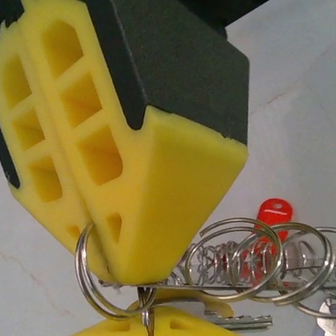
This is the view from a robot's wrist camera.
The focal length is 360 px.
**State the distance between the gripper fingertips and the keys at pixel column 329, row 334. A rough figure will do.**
17 centimeters, roughly.

